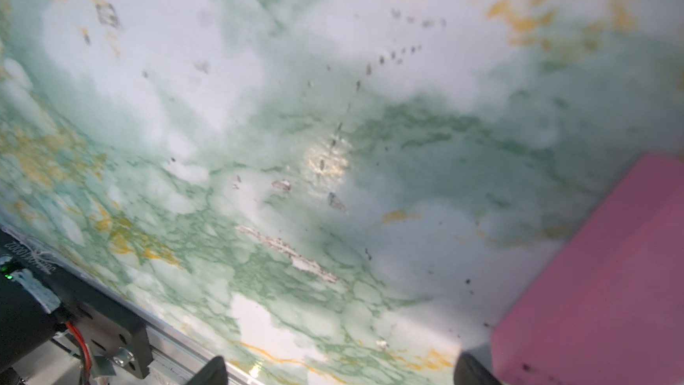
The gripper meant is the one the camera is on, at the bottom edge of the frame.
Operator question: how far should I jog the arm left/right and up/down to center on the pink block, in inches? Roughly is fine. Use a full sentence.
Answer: To center the pink block on the tool axis, the gripper moves 2 inches right and 1 inch up.
